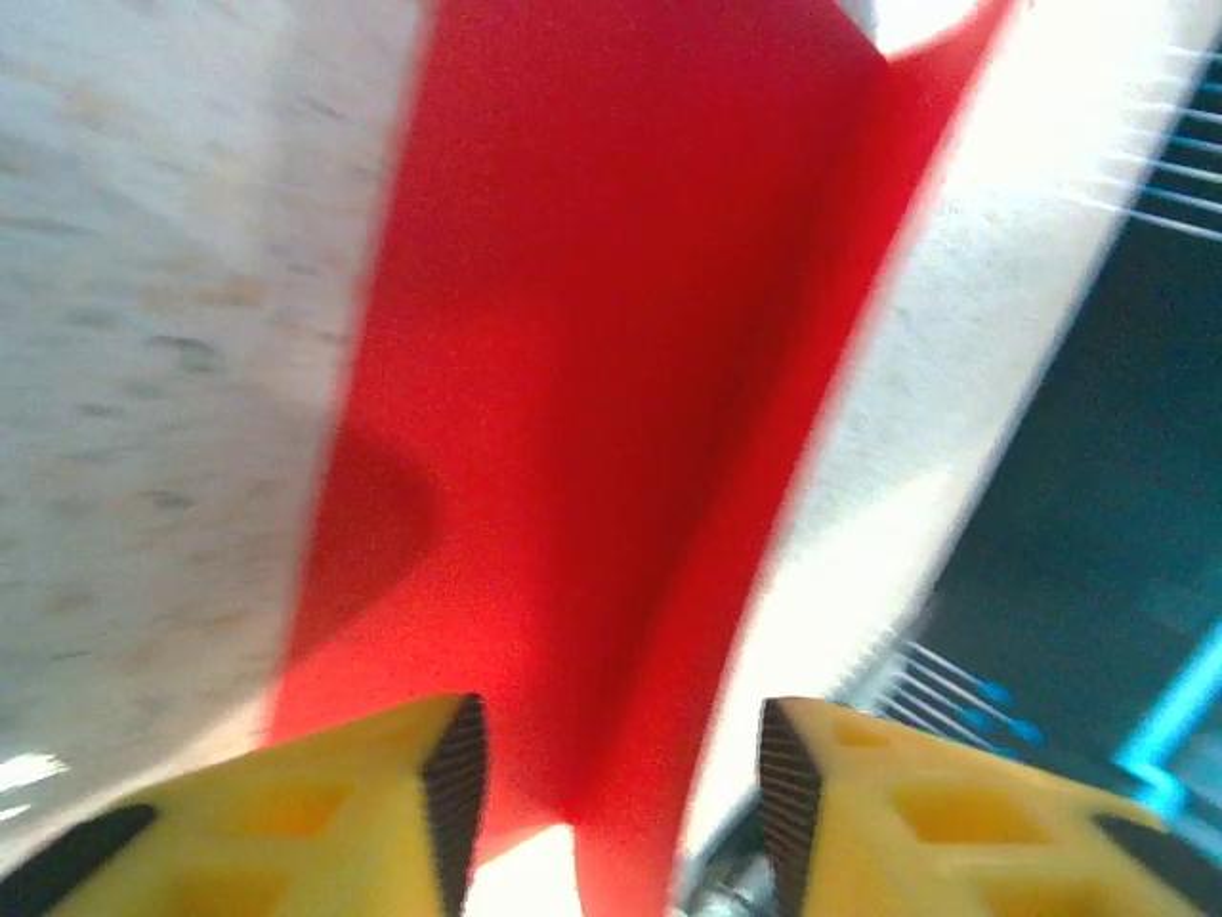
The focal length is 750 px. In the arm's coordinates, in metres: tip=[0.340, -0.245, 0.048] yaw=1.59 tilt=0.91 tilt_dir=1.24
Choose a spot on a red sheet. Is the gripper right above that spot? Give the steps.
Red sheet: pixel (652, 199)
Going straight down, the gripper lands at: (430, 581)
Gap right in the image ≈ 0.050 m
Gap up in the image ≈ 0.042 m
Image right, in the arm's axes = (cos(yaw), sin(yaw)) = (cos(1.59), sin(1.59)) = (-0.019, 1.000)
Image up, in the arm's axes = (-sin(yaw), cos(yaw)) = (-1.000, -0.019)
Move = gap right × image right + gap up × image up = 0.050 × (-0.019, 1.000) + 0.042 × (-1.000, -0.019) = (-0.043, 0.049) m
New position = tip + move = (0.340, -0.245) + (-0.043, 0.049) = (0.297, -0.196) m
Distance to move = √((-0.043)² + 0.049²) = 0.065 m
Lined up (within 0.02 m)? 0.065 ≥ 0.02, so no
